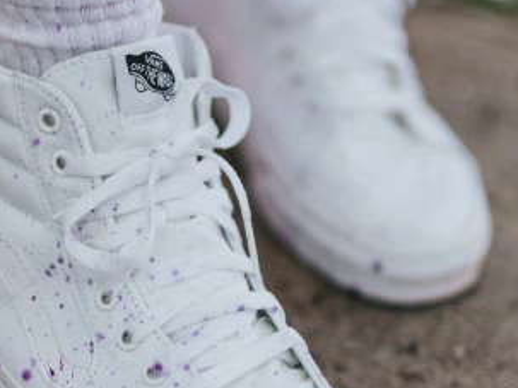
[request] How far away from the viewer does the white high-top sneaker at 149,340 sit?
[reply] approx. 0.744 m
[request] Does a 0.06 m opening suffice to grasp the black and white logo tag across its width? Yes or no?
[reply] yes
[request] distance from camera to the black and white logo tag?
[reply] approx. 0.745 m
